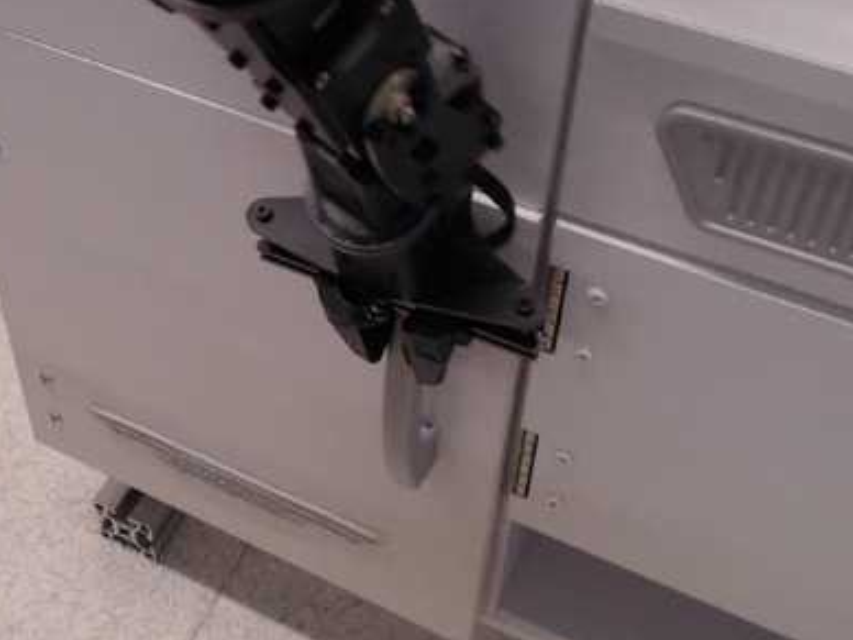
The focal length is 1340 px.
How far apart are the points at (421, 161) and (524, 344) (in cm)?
9.8
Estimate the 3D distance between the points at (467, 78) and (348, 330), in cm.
12.9
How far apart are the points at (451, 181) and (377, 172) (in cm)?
4.0
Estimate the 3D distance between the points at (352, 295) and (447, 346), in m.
0.035
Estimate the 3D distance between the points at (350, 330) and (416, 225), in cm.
8.9
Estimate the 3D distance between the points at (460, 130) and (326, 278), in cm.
10.5
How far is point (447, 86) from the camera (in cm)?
35.5
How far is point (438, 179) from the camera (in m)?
0.359
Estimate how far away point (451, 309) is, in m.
0.411
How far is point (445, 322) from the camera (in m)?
0.425
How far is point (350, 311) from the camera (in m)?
0.439
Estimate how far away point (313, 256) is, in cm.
42.9
